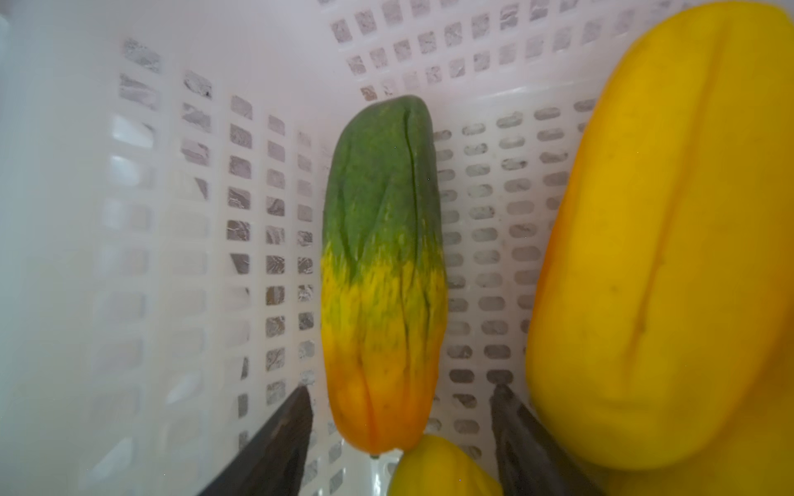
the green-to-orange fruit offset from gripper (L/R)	left by 0.004m
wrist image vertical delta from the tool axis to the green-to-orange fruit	up by 0.042m
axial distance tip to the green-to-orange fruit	0.018m
